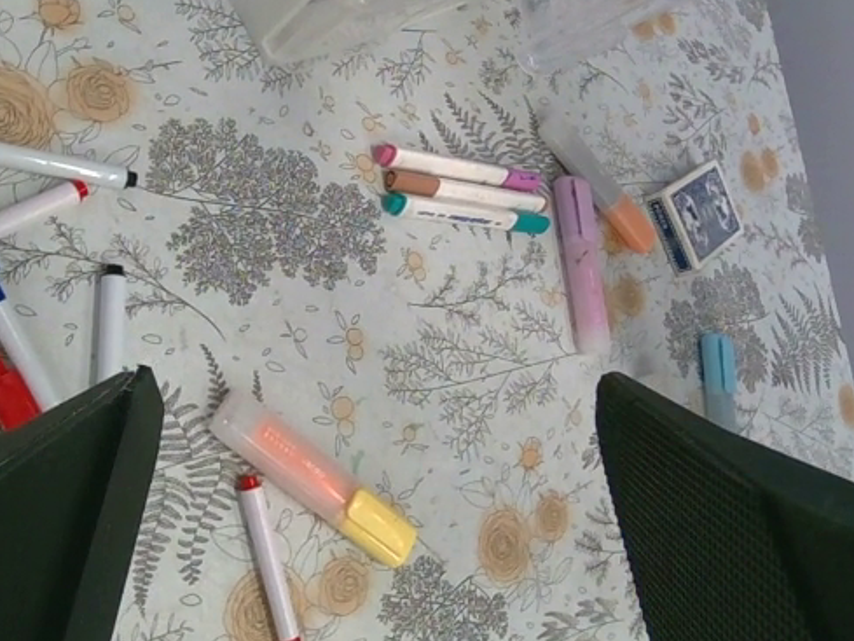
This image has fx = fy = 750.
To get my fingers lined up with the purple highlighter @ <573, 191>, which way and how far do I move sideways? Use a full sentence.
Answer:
Relative to the jaws, the side-to-side position of the purple highlighter @ <573, 191> is 4.9 inches to the right.
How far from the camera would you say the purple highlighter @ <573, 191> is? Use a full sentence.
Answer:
The distance from the camera to the purple highlighter @ <573, 191> is 19.3 inches.
